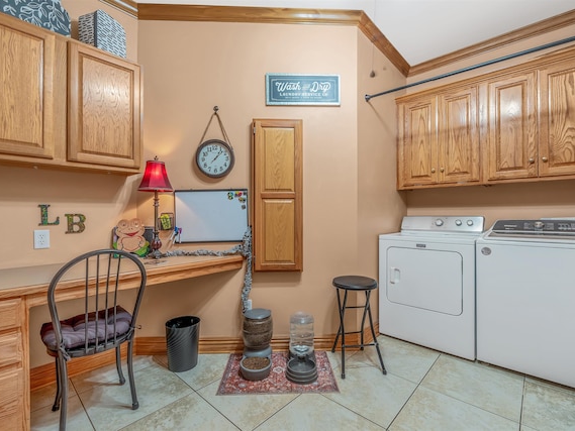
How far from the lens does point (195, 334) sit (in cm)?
202

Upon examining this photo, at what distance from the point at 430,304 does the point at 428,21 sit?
239 cm

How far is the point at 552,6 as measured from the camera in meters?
2.14

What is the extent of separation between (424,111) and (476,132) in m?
0.50

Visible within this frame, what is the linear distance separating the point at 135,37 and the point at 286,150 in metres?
1.53

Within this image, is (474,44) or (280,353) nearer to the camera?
(280,353)

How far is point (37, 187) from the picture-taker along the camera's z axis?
1.75 meters

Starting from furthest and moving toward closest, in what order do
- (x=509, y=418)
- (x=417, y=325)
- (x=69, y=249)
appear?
(x=417, y=325) → (x=69, y=249) → (x=509, y=418)

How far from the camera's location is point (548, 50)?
2.34 m

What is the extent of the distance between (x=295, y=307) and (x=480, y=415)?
4.25ft

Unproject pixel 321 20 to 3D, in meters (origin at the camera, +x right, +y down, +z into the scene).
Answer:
(0.28, -1.60, 2.22)

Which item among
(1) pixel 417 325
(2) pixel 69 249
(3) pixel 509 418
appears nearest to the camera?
(3) pixel 509 418

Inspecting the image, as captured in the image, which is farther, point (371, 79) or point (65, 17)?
point (371, 79)

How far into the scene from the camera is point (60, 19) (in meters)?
1.66

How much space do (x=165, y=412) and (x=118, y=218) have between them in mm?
1381

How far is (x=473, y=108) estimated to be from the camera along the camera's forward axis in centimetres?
233

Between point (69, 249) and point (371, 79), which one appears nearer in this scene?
point (69, 249)

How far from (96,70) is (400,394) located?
2.82 meters

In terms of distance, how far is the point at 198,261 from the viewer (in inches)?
74.3

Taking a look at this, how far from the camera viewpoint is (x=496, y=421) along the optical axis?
1.48 metres

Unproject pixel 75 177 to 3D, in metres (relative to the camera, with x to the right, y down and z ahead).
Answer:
(-1.50, -0.27, 1.89)

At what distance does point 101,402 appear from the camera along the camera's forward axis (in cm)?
164

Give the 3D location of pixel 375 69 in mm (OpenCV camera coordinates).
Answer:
(820, -1369, 2527)
